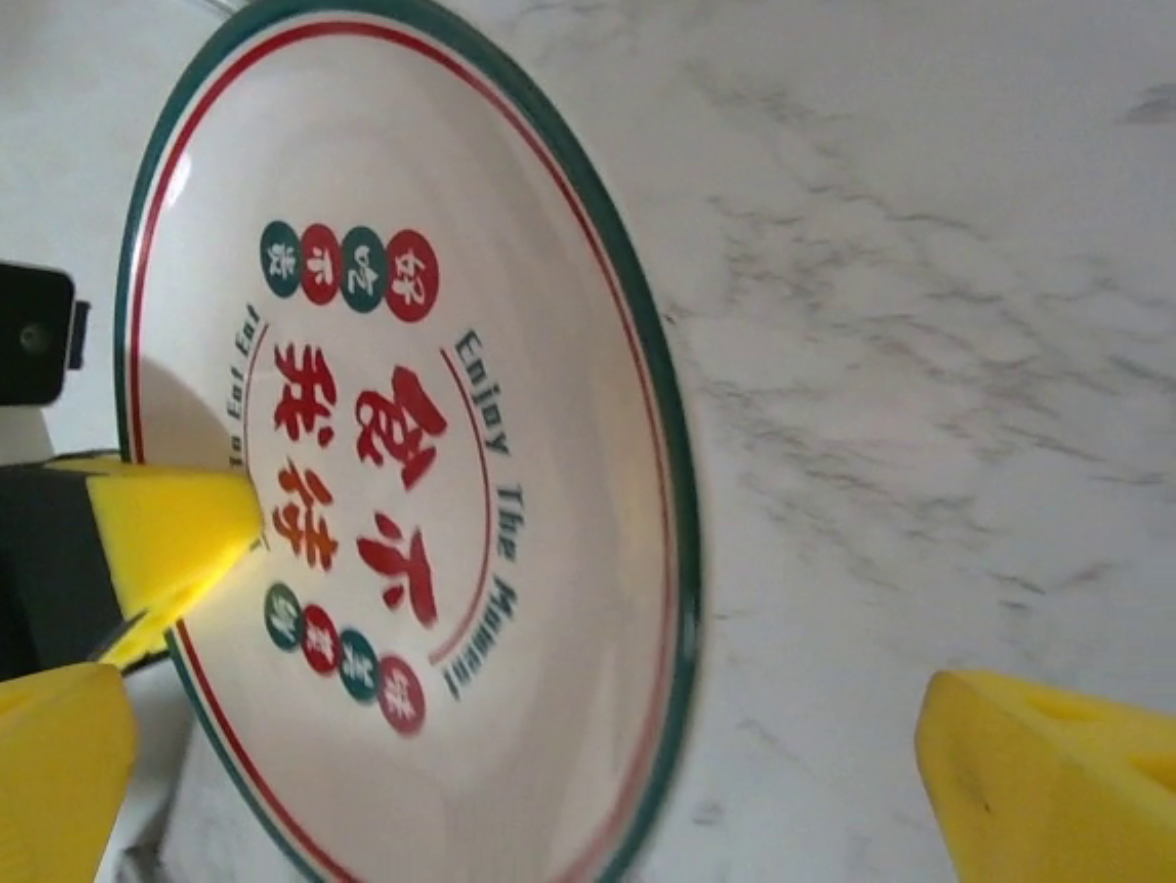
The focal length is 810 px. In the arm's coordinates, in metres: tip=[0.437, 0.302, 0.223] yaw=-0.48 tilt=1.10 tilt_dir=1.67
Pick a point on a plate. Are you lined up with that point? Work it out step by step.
Plate: at (386, 310)
Going straight down, the gripper lands at: (666, 714)
Gap right in the picture ≈ -0.042 m
Gap up in the picture ≈ 0.072 m
Picture right, in the arm's axes = (cos(yaw), sin(yaw)) = (cos(-0.48), sin(-0.48)) = (0.887, -0.462)
Picture up, in the arm's axes = (-sin(yaw), cos(yaw)) = (0.462, 0.887)
Move = gap right * picture right + gap up * picture up = -0.042 * (0.887, -0.462) + 0.072 * (0.462, 0.887) = (-0.004, 0.083) m
Goal = tip + move = (0.437, 0.302) + (-0.004, 0.083) = (0.433, 0.385) m
Distance to move = sqrt((-0.004)^2 + 0.083^2) = 0.083 m
Lined up (within 0.02 m)? 0.083 >= 0.02, so no
